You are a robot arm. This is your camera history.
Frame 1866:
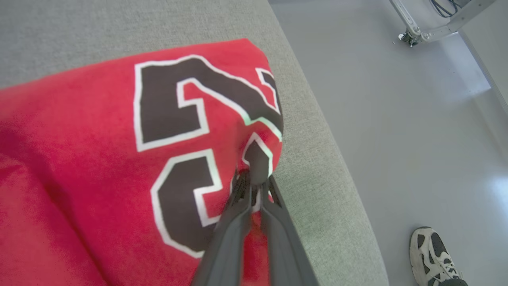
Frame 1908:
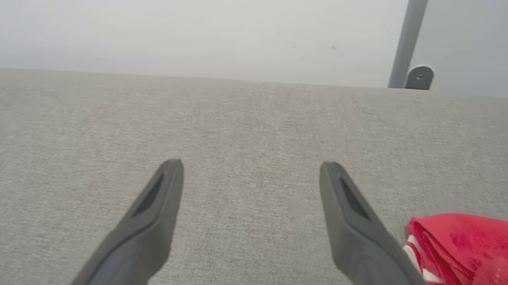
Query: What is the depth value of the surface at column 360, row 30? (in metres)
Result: 0.551 m
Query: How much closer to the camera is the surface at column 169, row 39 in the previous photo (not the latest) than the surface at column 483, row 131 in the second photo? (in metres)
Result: 0.159 m
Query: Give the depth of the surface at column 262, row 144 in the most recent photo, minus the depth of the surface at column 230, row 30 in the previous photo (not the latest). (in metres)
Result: 0.114 m
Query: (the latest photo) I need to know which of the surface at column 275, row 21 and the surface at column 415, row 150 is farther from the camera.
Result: the surface at column 275, row 21
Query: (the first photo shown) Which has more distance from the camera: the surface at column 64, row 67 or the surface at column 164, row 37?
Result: the surface at column 164, row 37
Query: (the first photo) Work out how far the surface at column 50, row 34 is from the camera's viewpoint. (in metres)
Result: 0.155 m
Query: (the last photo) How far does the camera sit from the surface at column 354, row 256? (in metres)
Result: 0.085 m
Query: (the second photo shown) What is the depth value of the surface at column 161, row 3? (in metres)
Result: 0.565 m
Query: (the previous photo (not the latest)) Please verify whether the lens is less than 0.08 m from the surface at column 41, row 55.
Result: no
